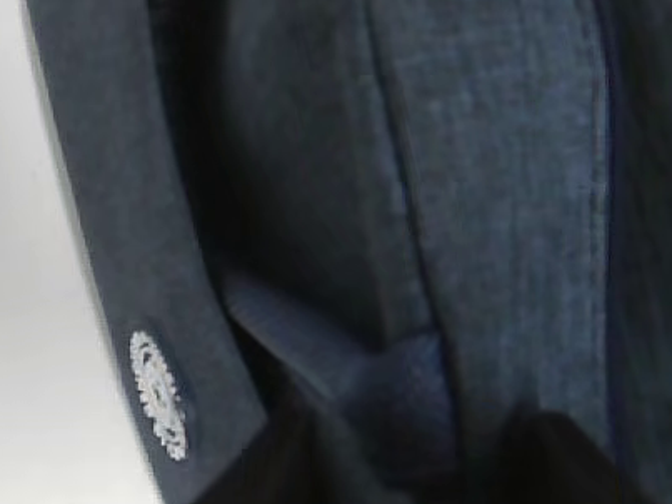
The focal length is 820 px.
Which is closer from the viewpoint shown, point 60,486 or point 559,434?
point 559,434

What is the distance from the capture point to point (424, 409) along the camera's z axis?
112 millimetres

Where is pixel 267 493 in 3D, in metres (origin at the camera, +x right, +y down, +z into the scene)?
(-0.008, 0.028, 0.097)

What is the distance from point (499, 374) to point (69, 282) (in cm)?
20.7

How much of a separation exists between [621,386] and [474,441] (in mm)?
33

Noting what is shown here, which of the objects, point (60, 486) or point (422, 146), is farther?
point (60, 486)

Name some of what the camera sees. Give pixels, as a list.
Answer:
- bag [502, 112]

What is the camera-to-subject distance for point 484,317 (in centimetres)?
11.3

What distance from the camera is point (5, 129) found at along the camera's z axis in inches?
11.49

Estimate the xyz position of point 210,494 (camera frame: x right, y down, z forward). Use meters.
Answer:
(-0.013, 0.026, 0.091)

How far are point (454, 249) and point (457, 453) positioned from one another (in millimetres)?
28

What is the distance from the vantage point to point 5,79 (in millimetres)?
295

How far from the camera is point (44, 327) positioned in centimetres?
28.3

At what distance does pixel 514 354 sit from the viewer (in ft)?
0.38

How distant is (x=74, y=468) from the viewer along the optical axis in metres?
0.28

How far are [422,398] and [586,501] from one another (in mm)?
26

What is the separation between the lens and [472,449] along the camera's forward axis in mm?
114
